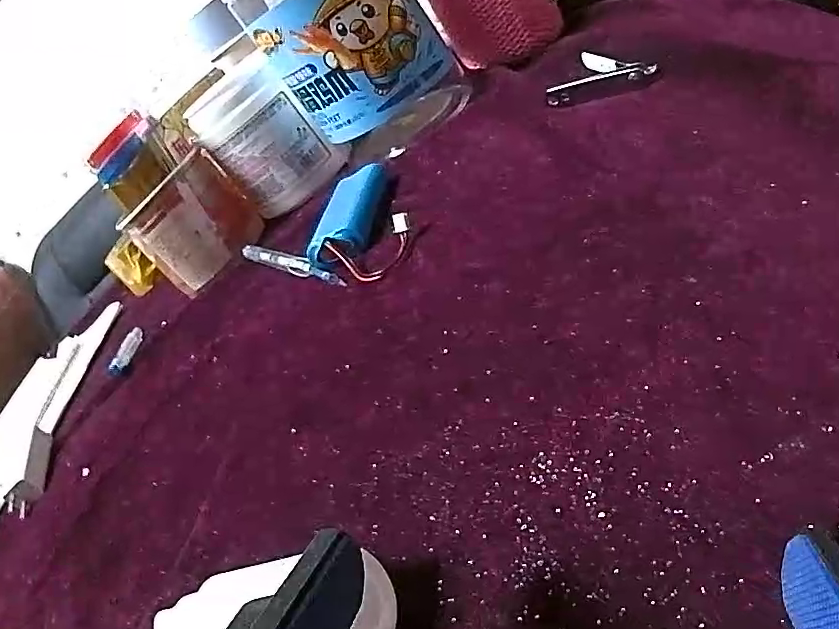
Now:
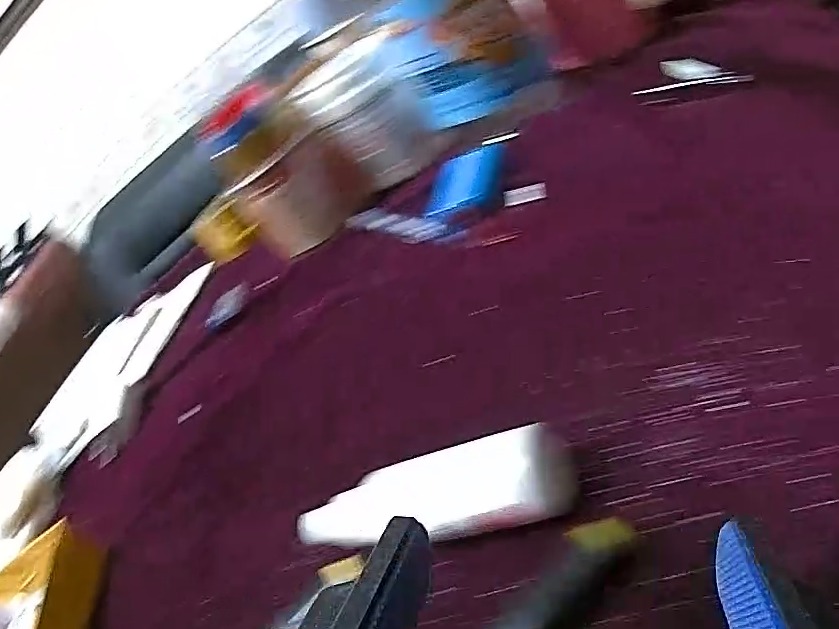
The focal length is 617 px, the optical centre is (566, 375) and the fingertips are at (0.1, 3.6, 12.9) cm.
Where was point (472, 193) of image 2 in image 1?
[351, 220]
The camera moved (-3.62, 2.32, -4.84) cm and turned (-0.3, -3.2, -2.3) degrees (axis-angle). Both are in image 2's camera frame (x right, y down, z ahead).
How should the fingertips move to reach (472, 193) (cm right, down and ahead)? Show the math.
Same point in image 1: (351, 220)
Lens distortion: too large to triangulate
Estimated depth ≈ 34.5 cm
Right of the camera ≈ -5.4 cm
Down from the camera ≈ -10.6 cm
From the fingertips = (right, down, depth) − fingertips = (-5.4, -10.6, 34.5) − (0.1, 3.6, 12.9) = (-5.5, -14.2, 21.6) cm
Would closing now pinch that exact spot? no
